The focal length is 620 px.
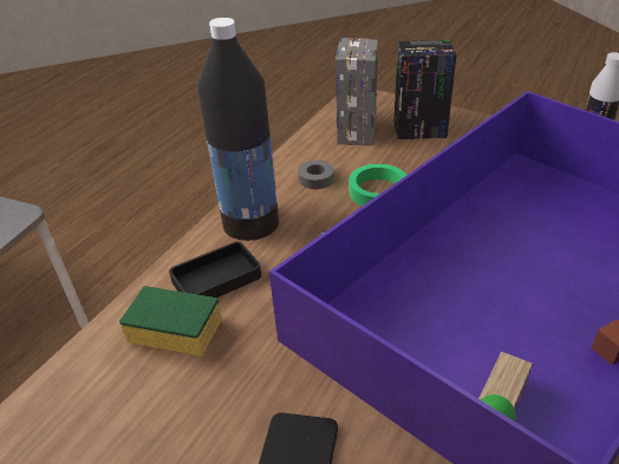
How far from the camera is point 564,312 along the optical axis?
0.794m

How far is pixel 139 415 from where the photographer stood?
71.0 cm

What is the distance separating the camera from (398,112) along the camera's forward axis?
1.136 metres

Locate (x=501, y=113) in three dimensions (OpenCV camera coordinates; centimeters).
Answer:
(31.0, -19.0, 98.7)

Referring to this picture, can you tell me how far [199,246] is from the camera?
3.097 feet

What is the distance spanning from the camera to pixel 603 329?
0.722m

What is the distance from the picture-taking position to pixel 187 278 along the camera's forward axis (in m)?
0.885

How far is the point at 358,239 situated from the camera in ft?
2.689

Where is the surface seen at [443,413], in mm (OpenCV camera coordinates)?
(135, 183, 602)

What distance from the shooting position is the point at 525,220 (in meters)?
0.952

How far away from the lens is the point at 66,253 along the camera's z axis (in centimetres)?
233.8

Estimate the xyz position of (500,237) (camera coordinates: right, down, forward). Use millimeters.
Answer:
(291, 9, 921)
